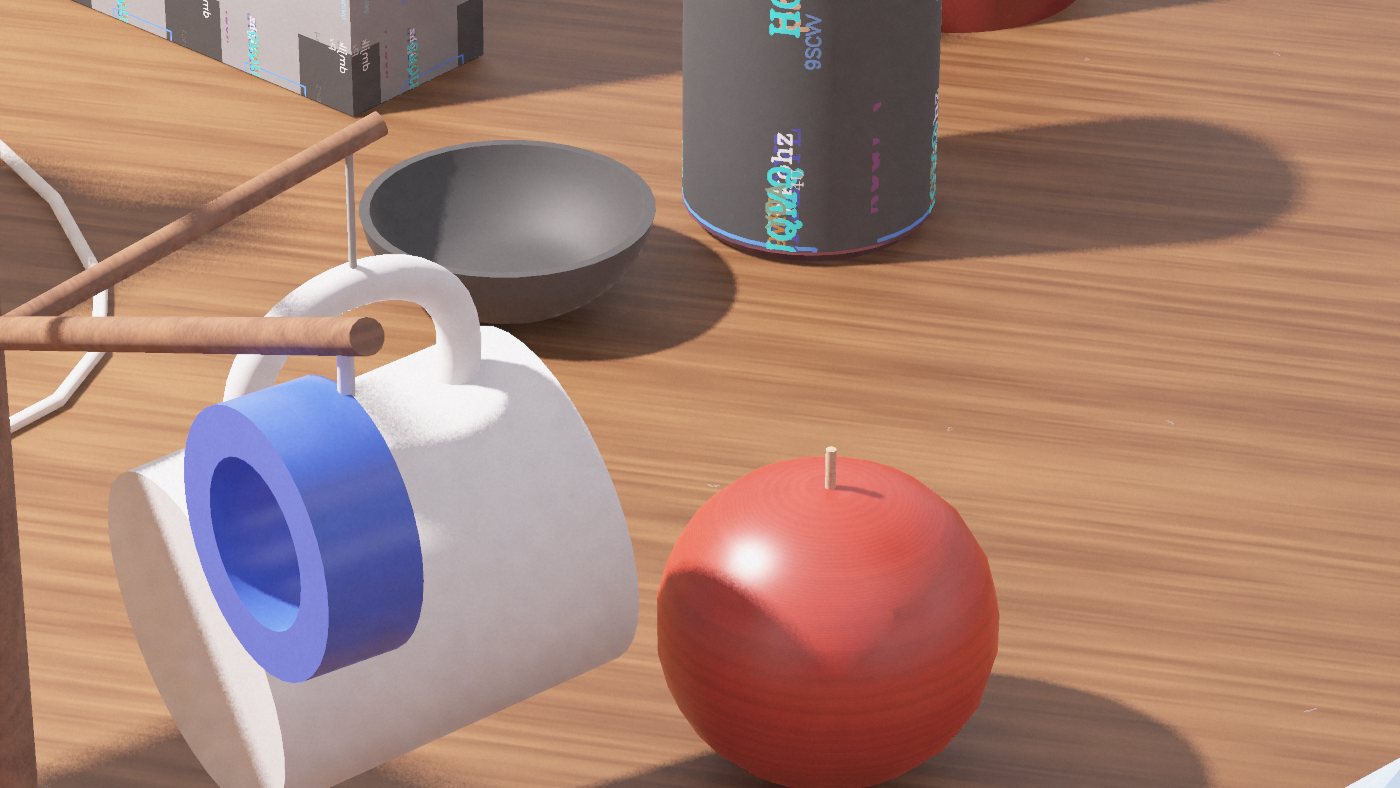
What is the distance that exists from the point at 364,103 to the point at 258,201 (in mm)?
443

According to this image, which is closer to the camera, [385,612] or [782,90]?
[385,612]

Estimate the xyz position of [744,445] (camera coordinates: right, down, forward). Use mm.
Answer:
(12, 14, 1272)

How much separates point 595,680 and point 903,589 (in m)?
0.112

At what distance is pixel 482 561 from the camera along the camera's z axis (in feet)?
3.392

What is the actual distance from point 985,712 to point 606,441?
161 millimetres

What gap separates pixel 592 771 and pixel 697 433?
163 millimetres

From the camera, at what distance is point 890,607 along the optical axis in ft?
3.571

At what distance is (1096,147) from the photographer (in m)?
1.426

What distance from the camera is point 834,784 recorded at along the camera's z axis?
111.1 centimetres

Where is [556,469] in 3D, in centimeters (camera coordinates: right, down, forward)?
(-3.2, 1.7, 104.3)

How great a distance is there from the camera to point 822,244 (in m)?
1.356

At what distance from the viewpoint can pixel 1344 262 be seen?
4.475 feet

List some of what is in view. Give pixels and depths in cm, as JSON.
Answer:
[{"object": "bowl", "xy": [514, 222], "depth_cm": 136.6}]

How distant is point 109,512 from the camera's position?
1067 millimetres

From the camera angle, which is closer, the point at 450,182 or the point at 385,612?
the point at 385,612

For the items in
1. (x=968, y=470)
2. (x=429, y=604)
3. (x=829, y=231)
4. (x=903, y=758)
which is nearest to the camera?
(x=429, y=604)

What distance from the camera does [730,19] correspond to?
1330 mm
